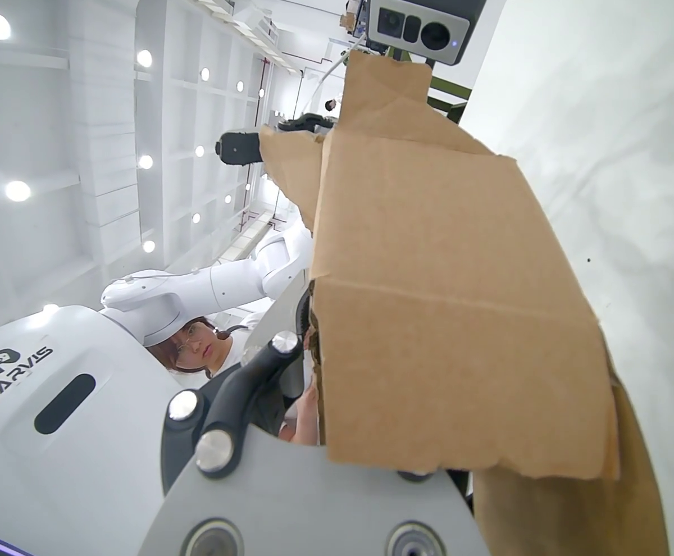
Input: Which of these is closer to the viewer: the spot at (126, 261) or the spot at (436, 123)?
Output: The spot at (436, 123).
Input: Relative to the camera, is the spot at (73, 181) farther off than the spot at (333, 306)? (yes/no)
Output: Yes.
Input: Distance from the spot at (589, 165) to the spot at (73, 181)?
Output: Around 4.97 m.
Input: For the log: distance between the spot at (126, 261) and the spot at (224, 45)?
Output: Around 4.46 m.
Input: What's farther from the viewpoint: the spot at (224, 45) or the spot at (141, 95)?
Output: The spot at (224, 45).
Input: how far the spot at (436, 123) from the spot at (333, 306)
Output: Around 0.09 m.
